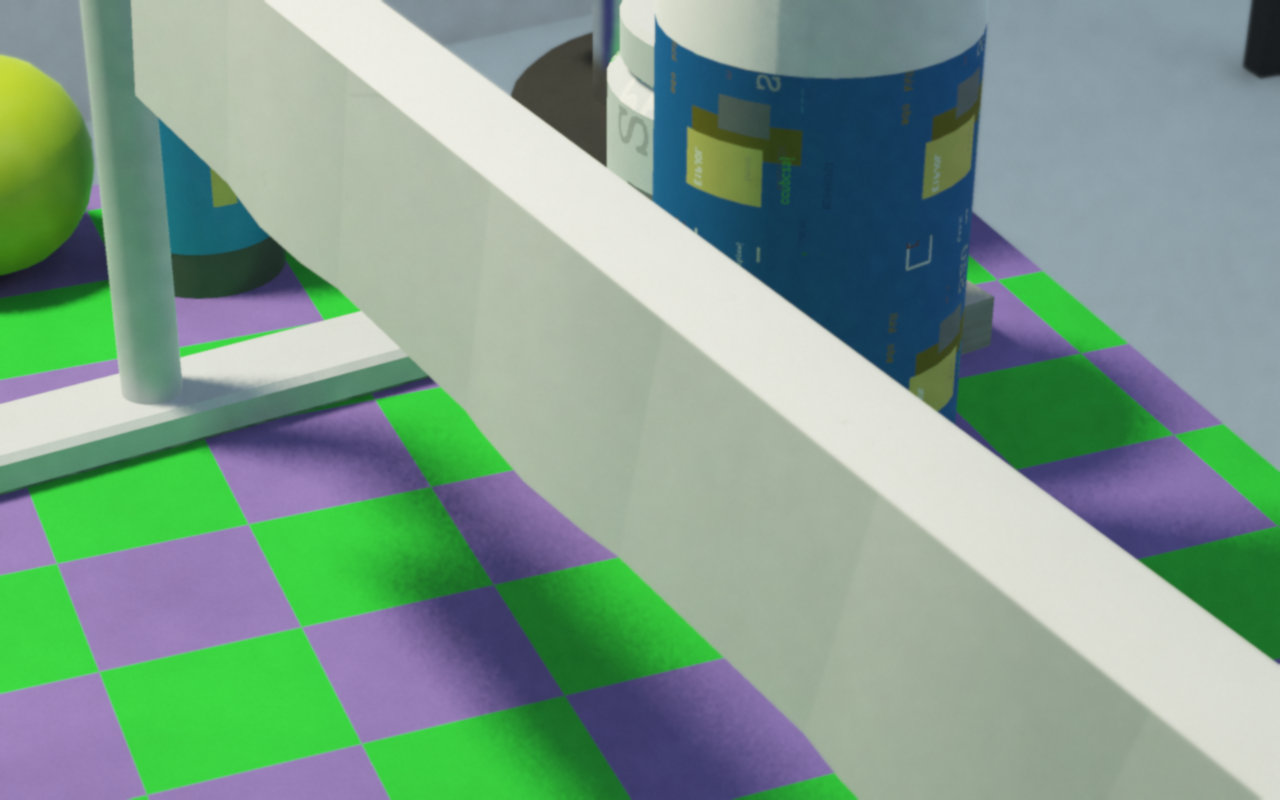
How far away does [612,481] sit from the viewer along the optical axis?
449 mm

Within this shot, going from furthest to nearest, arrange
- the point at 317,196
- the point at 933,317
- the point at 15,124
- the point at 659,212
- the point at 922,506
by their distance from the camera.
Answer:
the point at 15,124 > the point at 933,317 > the point at 317,196 > the point at 659,212 > the point at 922,506

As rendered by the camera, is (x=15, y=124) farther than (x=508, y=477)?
Yes

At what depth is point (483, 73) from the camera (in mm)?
3345

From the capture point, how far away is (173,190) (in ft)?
2.543

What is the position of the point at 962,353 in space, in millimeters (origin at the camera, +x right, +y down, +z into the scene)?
(95, -14, 767)

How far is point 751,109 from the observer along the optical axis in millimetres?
572

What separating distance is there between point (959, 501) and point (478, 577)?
305mm

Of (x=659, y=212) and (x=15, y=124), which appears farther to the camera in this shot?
(x=15, y=124)

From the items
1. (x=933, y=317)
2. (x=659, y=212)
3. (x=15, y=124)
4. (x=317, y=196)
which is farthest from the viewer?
(x=15, y=124)

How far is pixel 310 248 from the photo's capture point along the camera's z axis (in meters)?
0.545

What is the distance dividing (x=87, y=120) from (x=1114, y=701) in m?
2.984

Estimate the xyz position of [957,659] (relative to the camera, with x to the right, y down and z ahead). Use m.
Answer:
(0.045, 0.037, 0.367)

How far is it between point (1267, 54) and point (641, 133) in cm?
280.1

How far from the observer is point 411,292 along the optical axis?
1.666 feet

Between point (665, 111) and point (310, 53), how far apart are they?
9.9cm

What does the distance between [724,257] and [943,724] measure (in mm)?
103

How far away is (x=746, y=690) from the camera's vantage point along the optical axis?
0.623 m

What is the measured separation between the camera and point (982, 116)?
3.240 meters

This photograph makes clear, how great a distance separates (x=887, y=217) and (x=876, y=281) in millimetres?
16

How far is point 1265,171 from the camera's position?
3.107 metres

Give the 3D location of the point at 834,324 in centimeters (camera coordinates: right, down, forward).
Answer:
(4.4, -1.7, 59.5)

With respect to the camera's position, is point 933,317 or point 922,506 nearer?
point 922,506
